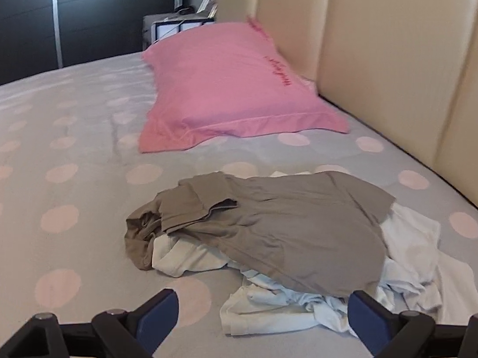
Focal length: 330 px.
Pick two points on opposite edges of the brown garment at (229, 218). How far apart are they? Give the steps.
Actual size ≈ 32.7 cm
Endpoints: (141, 206), (383, 241)
Size in pixels = √((383 - 141)² + (241 - 206)²) = 245 px
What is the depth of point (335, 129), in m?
0.759
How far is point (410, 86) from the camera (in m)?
0.643
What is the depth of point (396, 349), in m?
0.072
